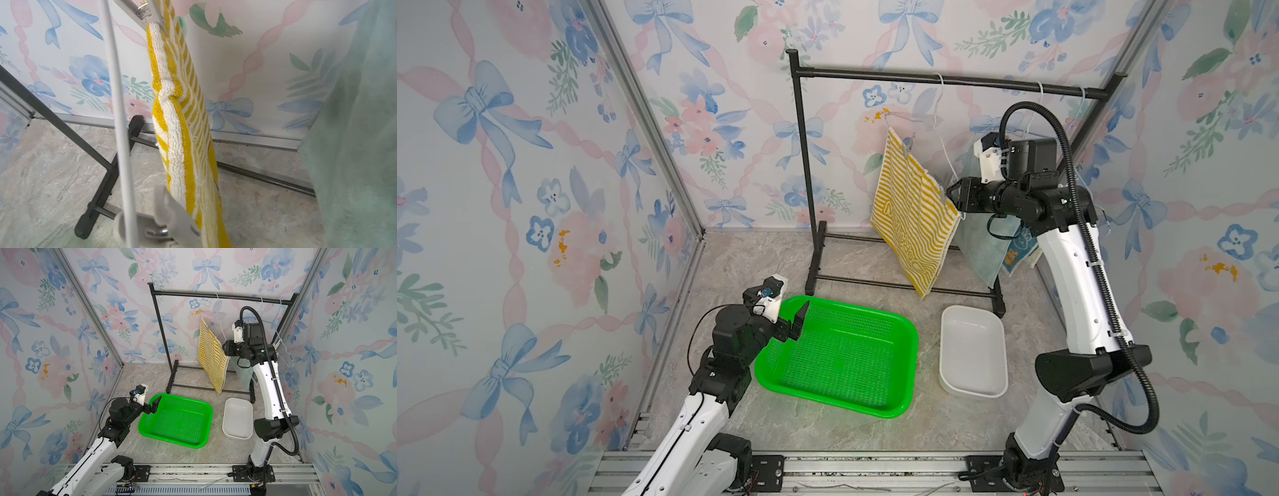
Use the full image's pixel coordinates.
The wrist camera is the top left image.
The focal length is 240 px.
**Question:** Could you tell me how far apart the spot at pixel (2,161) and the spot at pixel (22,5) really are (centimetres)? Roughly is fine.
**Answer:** 54

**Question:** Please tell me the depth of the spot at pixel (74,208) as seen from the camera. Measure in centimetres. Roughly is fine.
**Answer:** 56

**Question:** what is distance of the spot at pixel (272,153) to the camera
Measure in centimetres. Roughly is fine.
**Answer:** 55

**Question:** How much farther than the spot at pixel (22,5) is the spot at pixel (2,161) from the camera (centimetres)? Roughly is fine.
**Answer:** 30

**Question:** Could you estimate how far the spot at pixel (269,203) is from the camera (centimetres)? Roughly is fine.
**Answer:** 49

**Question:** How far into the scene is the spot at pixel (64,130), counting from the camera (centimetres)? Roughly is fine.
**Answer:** 43

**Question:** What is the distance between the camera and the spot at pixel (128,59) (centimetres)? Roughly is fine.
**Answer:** 50

